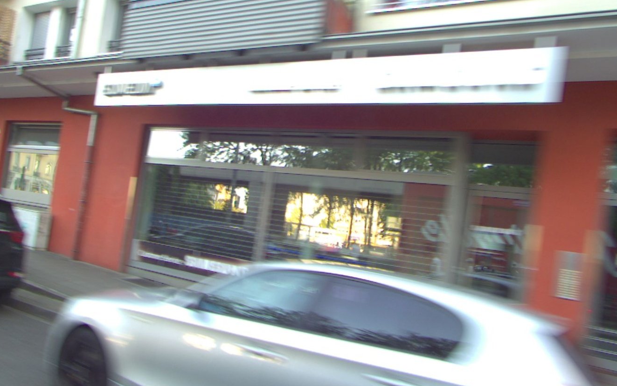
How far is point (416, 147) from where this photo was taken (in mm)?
8476

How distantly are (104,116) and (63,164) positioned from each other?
167 cm

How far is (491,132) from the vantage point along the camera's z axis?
22.8ft

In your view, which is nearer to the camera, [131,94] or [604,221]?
[604,221]

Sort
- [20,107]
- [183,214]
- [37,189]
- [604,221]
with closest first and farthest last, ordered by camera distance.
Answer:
[604,221], [20,107], [37,189], [183,214]

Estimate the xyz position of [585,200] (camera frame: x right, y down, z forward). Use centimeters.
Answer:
(351, 11, 623)

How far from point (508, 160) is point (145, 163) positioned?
715 centimetres

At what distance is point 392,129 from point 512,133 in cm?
168

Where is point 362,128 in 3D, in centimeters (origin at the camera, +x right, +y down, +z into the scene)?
(85, -98, 761)

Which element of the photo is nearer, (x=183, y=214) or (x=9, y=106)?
(x=9, y=106)

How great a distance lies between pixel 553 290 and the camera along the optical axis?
6226mm

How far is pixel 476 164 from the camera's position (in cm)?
926

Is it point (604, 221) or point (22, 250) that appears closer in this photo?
point (22, 250)

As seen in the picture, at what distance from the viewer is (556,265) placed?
20.6 ft

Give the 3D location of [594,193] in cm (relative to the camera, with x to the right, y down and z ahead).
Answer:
(360, 3, 621)

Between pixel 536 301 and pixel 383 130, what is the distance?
10.5ft

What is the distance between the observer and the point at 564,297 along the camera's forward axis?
20.3 feet

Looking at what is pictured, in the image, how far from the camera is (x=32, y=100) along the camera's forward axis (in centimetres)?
1148

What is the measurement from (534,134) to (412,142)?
79.7 inches

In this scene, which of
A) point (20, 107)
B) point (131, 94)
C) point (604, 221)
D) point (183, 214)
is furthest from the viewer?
point (183, 214)

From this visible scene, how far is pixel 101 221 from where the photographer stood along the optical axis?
9.83 m

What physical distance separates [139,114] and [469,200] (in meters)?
6.81

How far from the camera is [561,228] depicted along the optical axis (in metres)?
6.30
